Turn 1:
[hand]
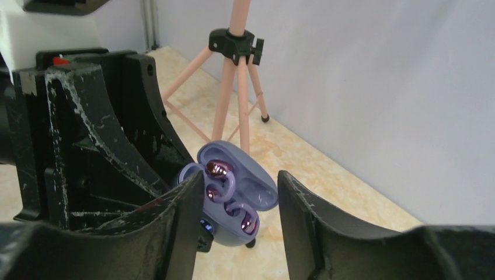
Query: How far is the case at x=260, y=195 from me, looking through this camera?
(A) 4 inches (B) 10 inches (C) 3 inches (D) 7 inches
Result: (D)
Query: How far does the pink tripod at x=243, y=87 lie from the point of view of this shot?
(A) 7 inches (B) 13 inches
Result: (B)
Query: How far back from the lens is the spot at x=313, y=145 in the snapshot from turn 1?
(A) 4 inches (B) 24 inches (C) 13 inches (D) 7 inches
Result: (B)
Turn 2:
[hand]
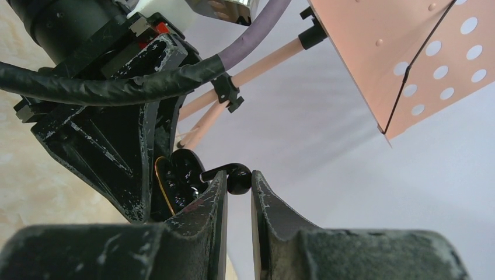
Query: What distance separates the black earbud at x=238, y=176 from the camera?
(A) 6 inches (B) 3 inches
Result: (A)
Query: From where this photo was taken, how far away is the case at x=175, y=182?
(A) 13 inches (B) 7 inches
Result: (B)
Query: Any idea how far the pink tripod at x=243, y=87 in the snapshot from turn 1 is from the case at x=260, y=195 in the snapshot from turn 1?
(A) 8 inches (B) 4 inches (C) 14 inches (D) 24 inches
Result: (A)
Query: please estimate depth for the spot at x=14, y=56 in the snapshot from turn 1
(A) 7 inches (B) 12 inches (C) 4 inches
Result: (C)
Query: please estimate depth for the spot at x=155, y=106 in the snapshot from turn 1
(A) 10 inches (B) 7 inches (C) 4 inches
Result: (B)
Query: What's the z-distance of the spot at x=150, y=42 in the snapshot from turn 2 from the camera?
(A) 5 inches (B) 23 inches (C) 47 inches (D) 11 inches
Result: (A)
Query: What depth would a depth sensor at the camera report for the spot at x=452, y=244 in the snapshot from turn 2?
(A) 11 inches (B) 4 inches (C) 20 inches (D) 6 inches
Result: (C)
